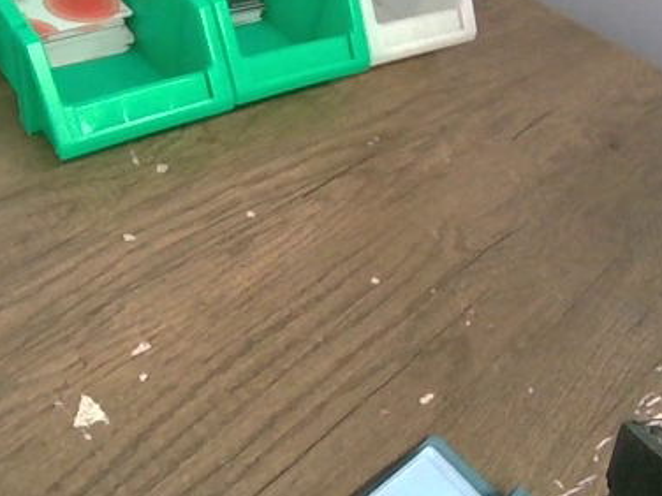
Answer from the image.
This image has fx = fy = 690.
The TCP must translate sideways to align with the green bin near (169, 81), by 7.3 centimetres to the left.
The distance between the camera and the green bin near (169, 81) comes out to 42.8 centimetres.
